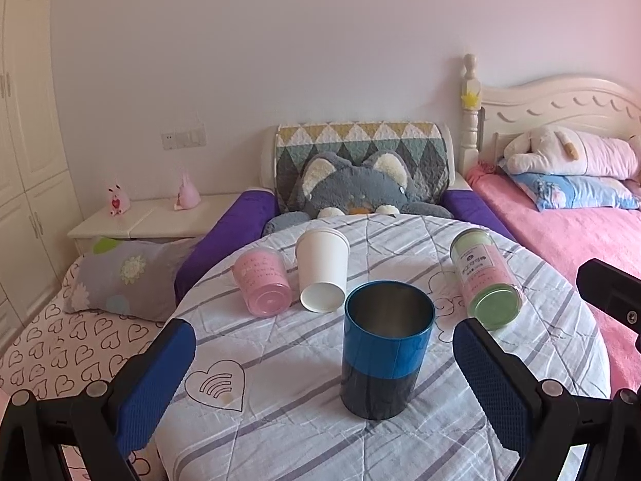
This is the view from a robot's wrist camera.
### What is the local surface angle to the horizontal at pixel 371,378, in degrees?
Roughly 90 deg

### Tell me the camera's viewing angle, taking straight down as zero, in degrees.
Roughly 62 deg

